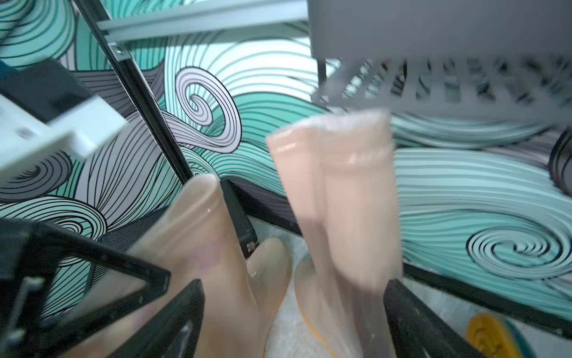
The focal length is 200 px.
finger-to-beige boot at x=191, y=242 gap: 4.2 inches.
